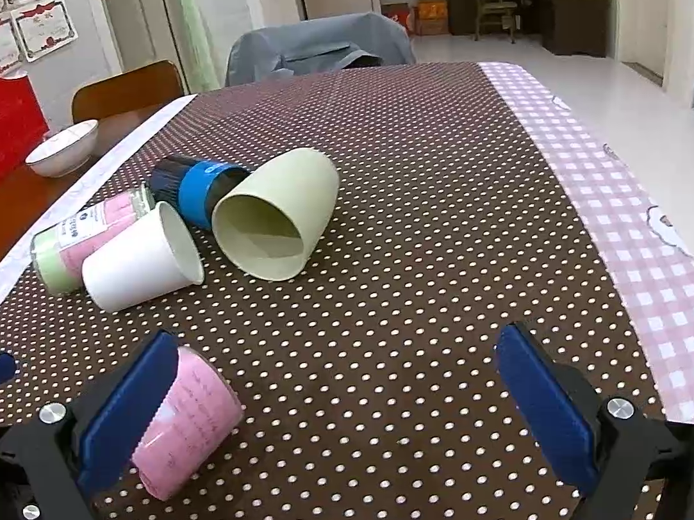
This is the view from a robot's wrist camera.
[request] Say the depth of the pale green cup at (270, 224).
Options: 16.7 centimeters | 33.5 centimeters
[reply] 33.5 centimeters
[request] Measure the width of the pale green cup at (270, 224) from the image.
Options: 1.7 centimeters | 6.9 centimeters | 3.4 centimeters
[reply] 6.9 centimeters
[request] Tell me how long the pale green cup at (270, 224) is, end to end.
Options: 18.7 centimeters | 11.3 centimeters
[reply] 11.3 centimeters
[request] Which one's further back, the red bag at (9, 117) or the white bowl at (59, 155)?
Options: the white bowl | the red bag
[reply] the red bag
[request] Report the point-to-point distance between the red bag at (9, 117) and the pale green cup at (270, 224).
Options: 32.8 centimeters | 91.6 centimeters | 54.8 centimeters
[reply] 91.6 centimeters
